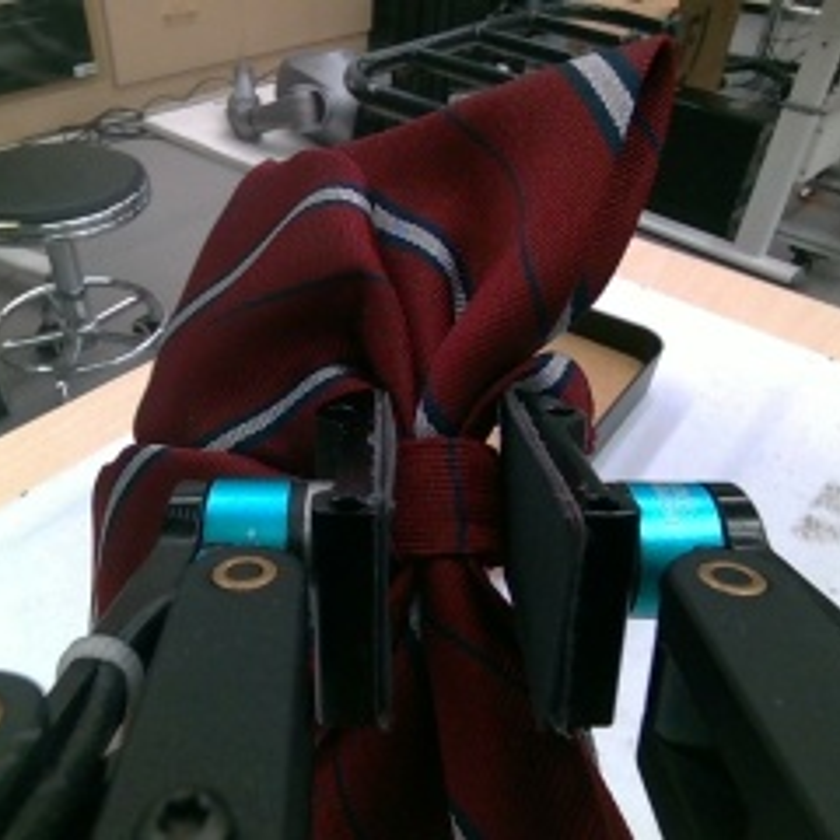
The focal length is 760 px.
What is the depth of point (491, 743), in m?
0.088
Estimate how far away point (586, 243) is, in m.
0.108
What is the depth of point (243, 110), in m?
2.408
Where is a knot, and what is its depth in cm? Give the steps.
Pixel: (449, 502)
Edges: (448, 439), (448, 554)
Size in the image = 554 - 439 = 115 px
Actual size: about 1.5 cm
Depth = focal length * actual size / size in the image = 760 * 1.5 / 115 = 9.9 cm
